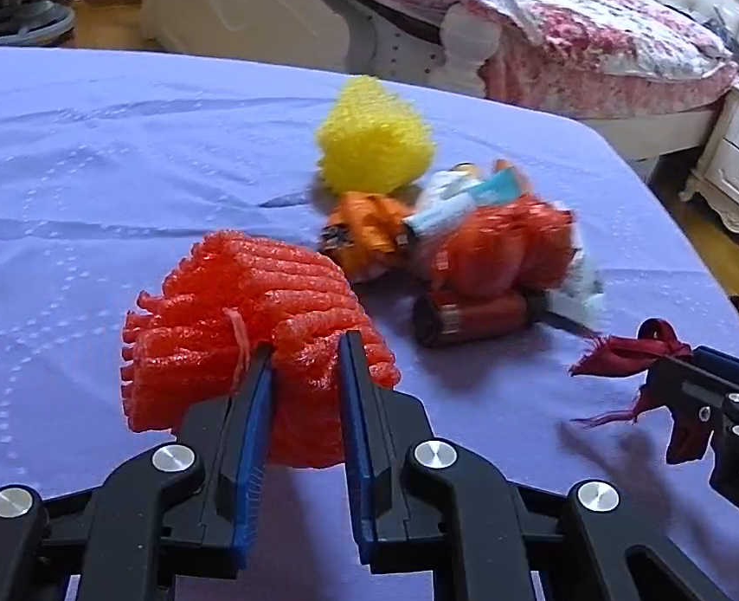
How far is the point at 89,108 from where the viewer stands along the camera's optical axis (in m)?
0.333

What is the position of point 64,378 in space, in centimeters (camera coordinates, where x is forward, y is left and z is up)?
(18.1, 11.6, -3.4)

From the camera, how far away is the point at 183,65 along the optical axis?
0.424 meters

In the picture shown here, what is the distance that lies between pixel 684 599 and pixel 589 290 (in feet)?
0.770

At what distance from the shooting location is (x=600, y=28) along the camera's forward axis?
0.943 metres

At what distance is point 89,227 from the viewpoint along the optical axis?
0.800 ft

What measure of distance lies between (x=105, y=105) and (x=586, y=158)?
40.9 centimetres

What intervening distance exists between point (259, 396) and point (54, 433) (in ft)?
0.378

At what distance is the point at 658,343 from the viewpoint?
201 millimetres

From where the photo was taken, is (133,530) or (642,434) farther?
(642,434)

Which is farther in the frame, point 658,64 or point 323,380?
point 658,64

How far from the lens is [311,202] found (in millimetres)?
306

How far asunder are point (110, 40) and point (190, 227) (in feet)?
7.368

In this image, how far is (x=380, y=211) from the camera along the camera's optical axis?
0.243 m

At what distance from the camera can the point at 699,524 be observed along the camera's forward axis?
0.630ft

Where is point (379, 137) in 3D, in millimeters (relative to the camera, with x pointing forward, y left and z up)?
(286, -7, 90)

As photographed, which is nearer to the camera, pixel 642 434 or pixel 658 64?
pixel 642 434

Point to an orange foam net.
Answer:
[251, 326]
